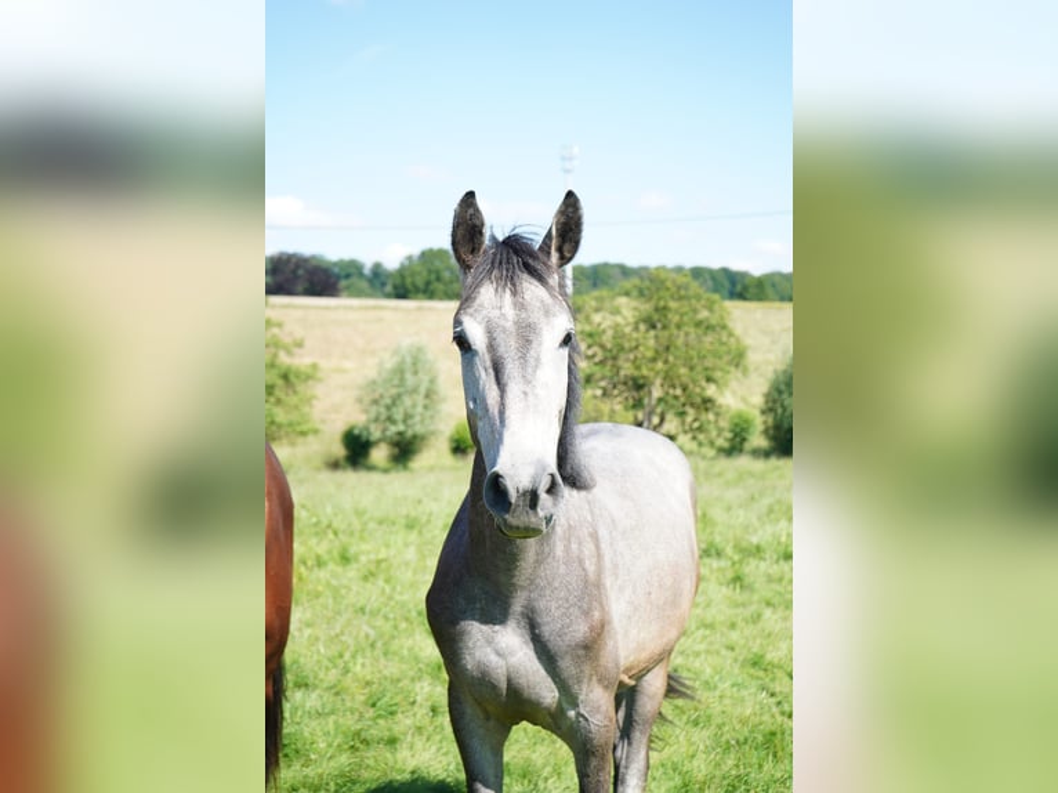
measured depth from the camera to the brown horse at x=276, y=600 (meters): 3.8
